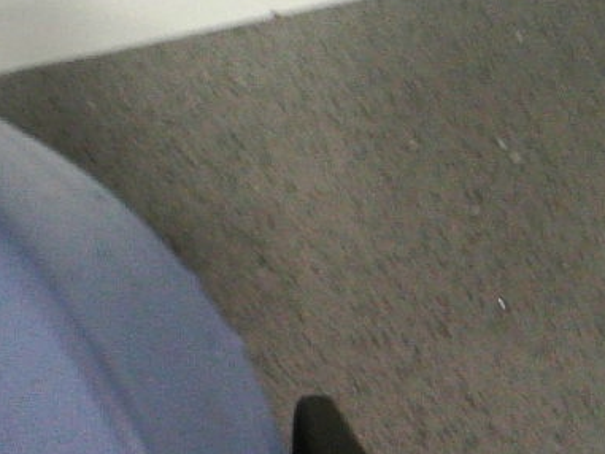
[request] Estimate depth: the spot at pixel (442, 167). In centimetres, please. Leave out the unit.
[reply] 40.4
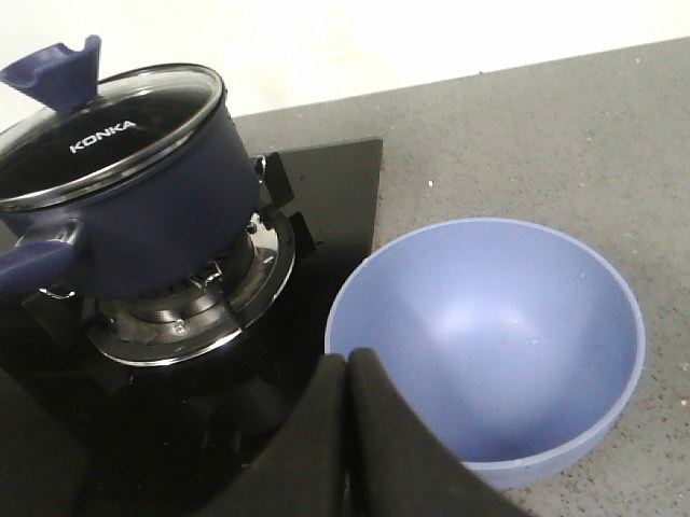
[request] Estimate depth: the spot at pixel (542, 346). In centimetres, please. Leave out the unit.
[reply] 30.7
